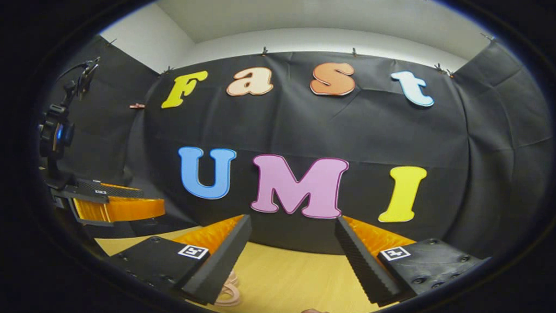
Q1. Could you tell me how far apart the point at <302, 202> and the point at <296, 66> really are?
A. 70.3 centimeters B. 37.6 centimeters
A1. A.

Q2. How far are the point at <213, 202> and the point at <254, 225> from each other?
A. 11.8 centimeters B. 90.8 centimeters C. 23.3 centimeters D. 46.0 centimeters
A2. C.

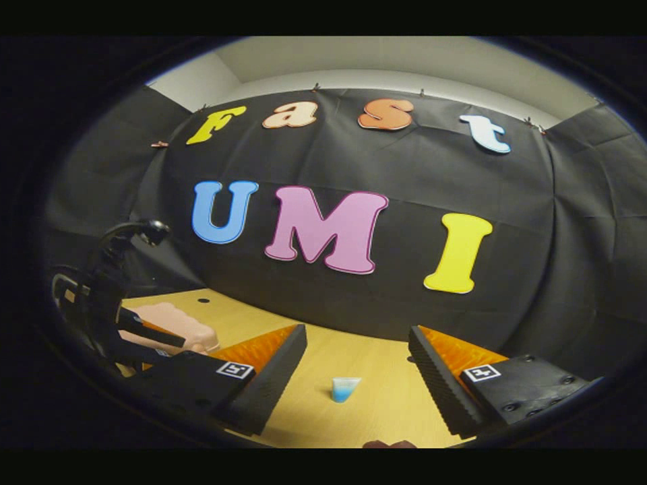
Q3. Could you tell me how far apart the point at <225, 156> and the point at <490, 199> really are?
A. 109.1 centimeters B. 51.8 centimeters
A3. A.

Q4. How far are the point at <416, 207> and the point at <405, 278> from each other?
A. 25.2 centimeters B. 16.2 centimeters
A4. A.

